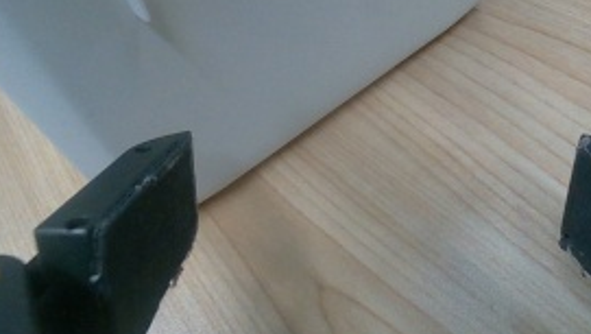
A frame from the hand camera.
Input: How far apart are the spot at 550,273 and the spot at 391,167 in real space, point to point (inches)?
Output: 2.1
Input: Has the spot at 166,260 got more than 1.5 inches of space between it and the camera?
Output: yep
Input: Please report the distance between the lens and the spot at 391,167. Report lengths in inches.
Output: 5.7
Input: Range to the spot at 138,86 (inches)?
Output: 4.3
Input: What's the z-distance of the spot at 550,273 from the camera (inches)?
Output: 4.6
